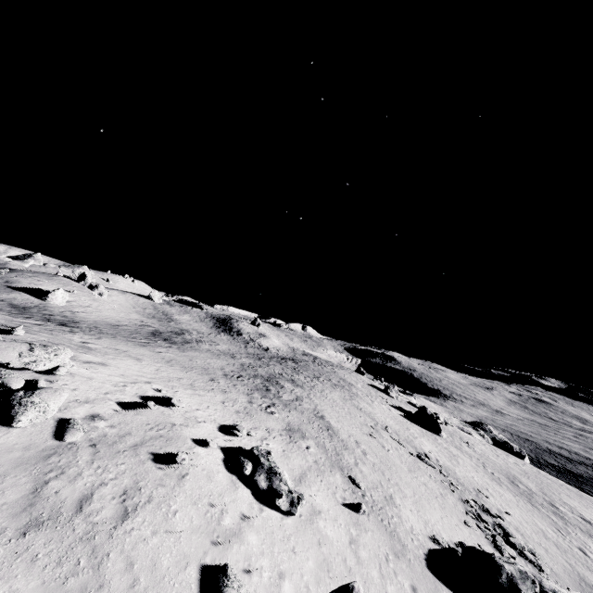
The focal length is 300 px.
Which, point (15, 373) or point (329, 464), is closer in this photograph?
point (15, 373)

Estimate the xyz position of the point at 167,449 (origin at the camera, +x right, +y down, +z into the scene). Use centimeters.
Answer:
(-487, 578, 1117)

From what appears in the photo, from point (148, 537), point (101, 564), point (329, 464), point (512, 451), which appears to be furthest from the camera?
point (512, 451)

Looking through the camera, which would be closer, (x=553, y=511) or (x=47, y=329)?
(x=47, y=329)

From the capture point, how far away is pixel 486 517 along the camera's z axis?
24.2 metres

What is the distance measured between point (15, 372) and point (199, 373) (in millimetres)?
16181

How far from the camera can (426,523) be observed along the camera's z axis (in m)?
18.2

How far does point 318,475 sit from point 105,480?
11.1 metres

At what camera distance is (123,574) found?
6.94 metres

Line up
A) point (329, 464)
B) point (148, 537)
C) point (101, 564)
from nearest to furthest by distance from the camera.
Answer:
point (101, 564), point (148, 537), point (329, 464)

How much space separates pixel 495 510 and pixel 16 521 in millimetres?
33817

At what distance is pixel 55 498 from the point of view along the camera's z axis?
7773 mm

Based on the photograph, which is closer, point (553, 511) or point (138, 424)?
point (138, 424)

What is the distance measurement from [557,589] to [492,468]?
27728 mm

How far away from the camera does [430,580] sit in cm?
1334

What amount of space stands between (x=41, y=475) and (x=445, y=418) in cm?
6863

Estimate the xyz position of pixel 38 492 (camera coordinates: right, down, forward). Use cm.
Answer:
(-671, 510, 771)

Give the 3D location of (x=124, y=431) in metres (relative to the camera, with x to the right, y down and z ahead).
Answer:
(-6.57, 5.15, 11.33)

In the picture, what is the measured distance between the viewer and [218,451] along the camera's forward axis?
41.6ft

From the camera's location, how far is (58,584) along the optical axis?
6258mm

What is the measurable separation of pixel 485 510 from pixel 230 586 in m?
27.2

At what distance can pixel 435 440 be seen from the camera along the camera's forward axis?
132 ft

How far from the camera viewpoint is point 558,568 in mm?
21688
